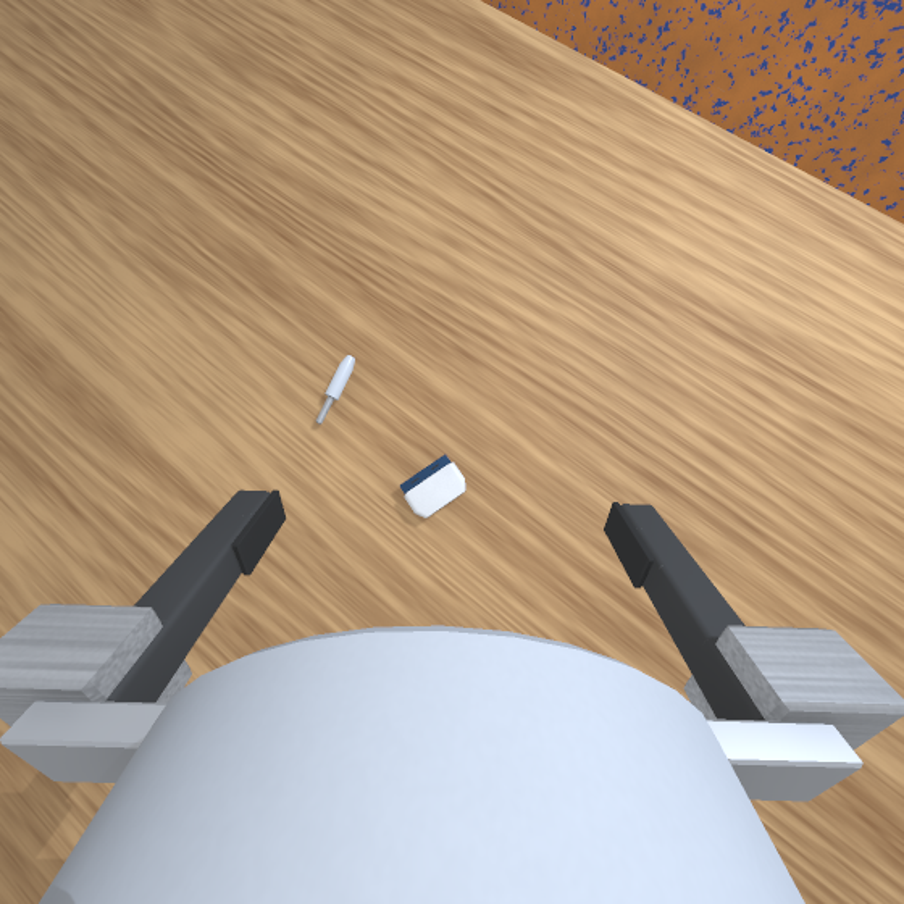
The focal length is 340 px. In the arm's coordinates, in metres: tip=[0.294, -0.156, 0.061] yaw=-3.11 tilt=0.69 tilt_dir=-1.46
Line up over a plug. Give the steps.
Plug: pixel (433, 486)
Going straight down, the gripper lands at: (456, 509)
Error right in the image ~ -0.014 m
Error up in the image ~ 0.011 m
Image right, in the arm's axes = (cos(yaw), sin(yaw)) = (cos(-3.11), sin(-3.11)) = (-1.000, -0.032)
Image up, in the arm's axes = (-sin(yaw), cos(yaw)) = (0.032, -1.000)
Move = error right * image right + error up * image up = -0.014 * (-1.000, -0.032) + 0.011 * (0.032, -1.000) = (0.014, -0.011) m
Goal = tip + move = (0.294, -0.156) + (0.014, -0.011) = (0.308, -0.167) m
Distance to move = sqrt(0.014**2 + (-0.011)**2) = 0.018 m
Lined up before the move (within 0.02 m)? 0.018 < 0.02, so yes
